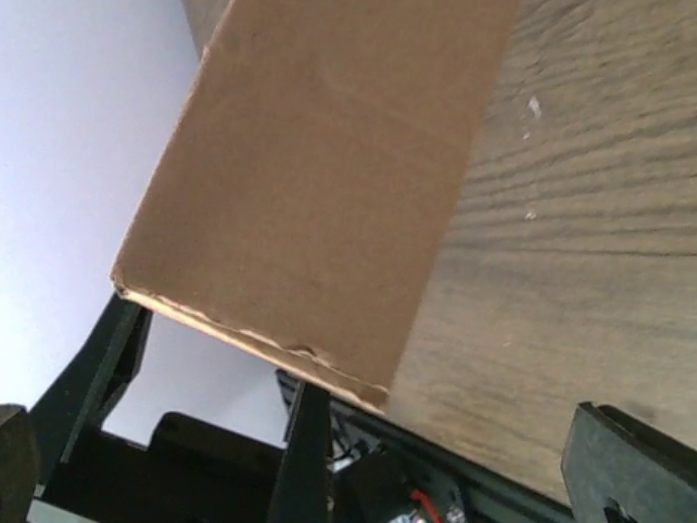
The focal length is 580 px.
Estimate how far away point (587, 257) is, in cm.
31.4
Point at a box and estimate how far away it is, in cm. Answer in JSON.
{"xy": [289, 224], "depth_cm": 11.8}
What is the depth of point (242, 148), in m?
0.118
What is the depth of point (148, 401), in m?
0.774
